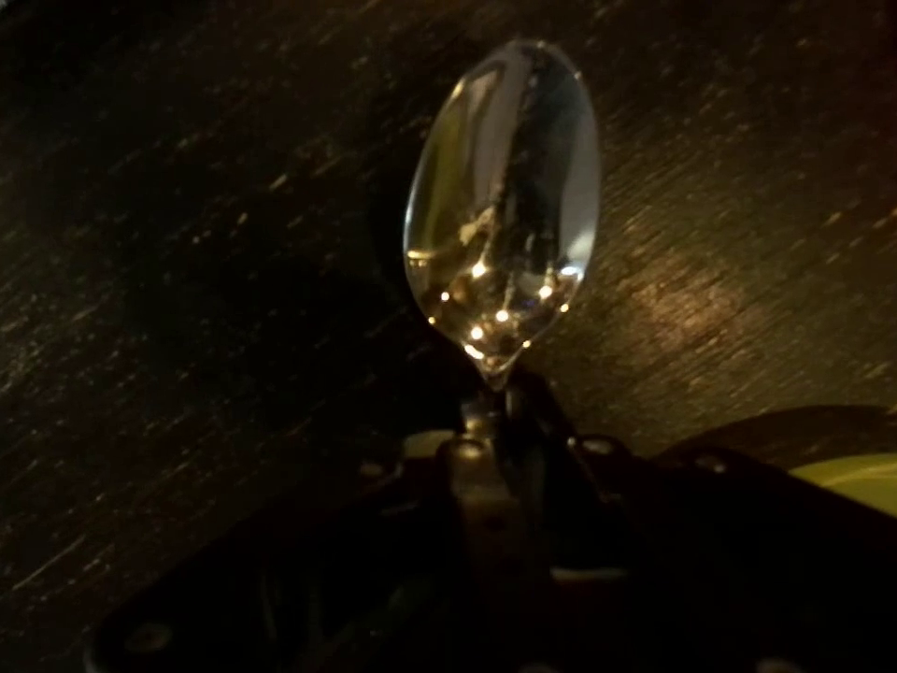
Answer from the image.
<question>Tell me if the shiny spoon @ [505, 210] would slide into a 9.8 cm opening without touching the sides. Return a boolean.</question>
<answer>True</answer>
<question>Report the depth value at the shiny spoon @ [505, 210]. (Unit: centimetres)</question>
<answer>About 14.9 cm.</answer>
